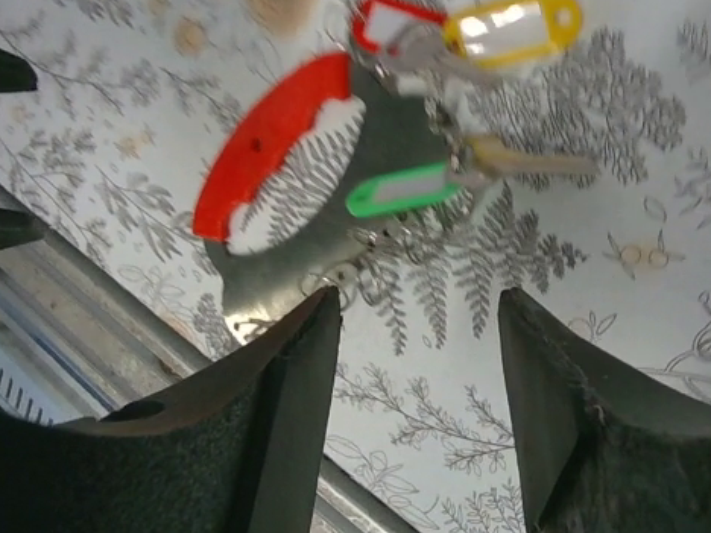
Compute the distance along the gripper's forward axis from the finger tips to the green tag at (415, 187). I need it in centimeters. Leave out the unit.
7.2

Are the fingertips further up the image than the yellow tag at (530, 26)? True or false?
false

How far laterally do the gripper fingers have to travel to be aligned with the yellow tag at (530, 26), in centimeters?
right by 3.8

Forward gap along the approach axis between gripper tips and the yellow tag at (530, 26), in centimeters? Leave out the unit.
10.3

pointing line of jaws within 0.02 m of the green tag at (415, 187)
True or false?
false

